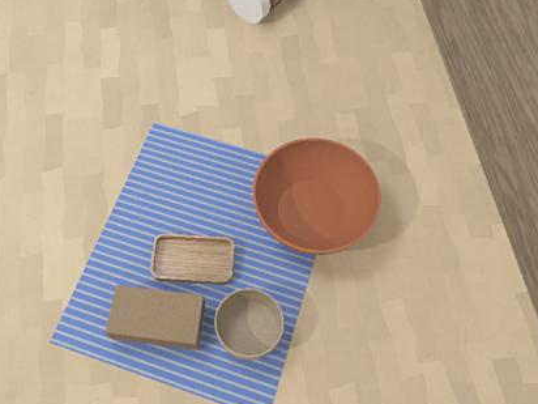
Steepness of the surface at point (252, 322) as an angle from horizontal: 0 degrees
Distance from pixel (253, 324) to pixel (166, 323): 86 millimetres
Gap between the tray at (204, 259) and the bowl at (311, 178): 38 millimetres
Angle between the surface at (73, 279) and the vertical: 88 degrees
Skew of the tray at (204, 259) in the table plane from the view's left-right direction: 2 degrees
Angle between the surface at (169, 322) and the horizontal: 0 degrees
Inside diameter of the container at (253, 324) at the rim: 61 millimetres
